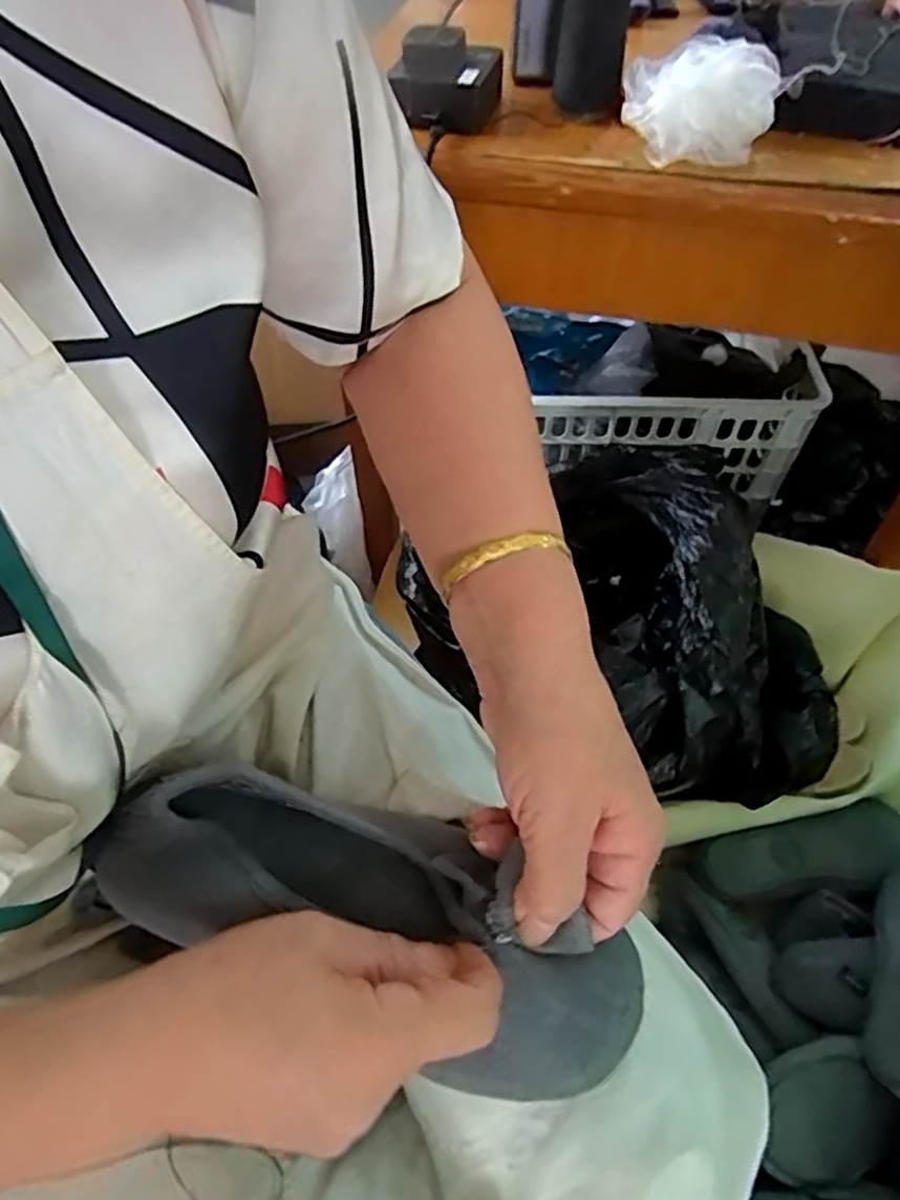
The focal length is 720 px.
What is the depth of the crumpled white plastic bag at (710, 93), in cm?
47.8
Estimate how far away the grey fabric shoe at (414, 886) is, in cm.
29.8
